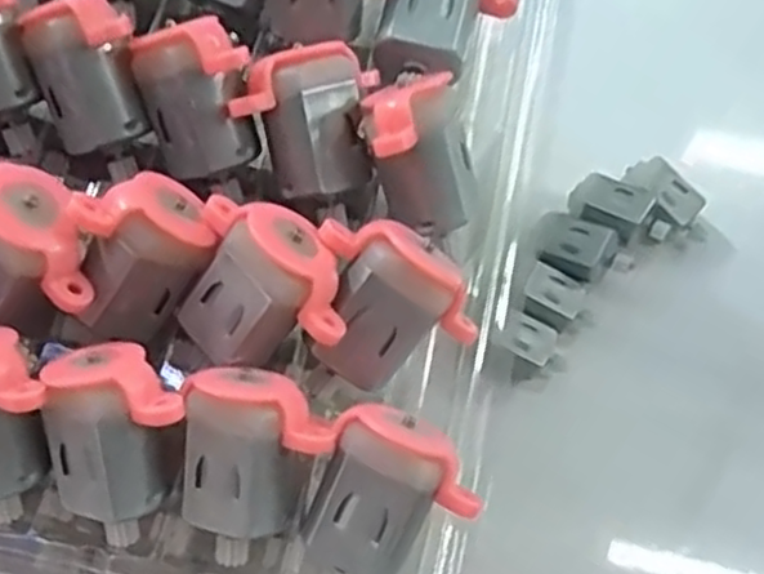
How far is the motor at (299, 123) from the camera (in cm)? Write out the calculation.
Opposite edges: (300, 45), (300, 203)
Actual size ≈ 3.1 cm
Apparent size = 203 - 45 = 158 px
Focal length ≈ 850 px
Depth = focal length · actual size / apparent size = 850 · 3.1 / 158 = 16.7 cm
